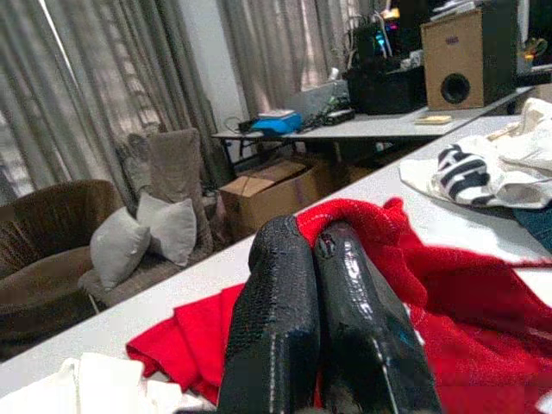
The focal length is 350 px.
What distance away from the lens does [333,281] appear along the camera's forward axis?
0.220ft

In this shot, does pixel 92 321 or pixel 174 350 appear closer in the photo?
pixel 174 350

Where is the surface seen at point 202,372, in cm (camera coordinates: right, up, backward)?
(-8.0, -17.1, -36.8)

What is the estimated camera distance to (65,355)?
49.0cm

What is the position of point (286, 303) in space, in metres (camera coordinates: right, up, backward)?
(0.001, -0.016, -0.060)

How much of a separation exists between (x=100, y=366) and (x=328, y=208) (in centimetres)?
39.3

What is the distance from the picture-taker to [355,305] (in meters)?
0.060

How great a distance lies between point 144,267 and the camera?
122.7cm

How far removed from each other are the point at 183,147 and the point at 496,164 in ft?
3.278

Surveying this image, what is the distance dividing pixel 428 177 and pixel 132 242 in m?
0.935

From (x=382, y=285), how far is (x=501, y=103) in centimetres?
139.3

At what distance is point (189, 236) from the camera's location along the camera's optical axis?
49.42 inches

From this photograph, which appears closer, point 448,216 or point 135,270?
point 448,216

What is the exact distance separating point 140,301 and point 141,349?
0.171 metres

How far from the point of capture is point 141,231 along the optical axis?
3.938 ft

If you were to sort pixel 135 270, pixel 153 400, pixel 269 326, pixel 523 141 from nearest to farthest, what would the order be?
pixel 269 326
pixel 153 400
pixel 523 141
pixel 135 270

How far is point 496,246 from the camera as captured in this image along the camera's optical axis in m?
0.500

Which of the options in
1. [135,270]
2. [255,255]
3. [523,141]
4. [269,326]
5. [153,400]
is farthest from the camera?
[135,270]

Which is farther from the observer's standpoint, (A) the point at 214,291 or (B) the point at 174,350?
(A) the point at 214,291

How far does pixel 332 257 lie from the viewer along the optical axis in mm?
74

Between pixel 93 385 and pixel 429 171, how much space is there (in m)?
0.674

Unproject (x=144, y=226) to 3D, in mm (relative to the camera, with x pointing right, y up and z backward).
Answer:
(-464, -63, -1221)

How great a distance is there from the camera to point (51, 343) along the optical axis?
52.6cm
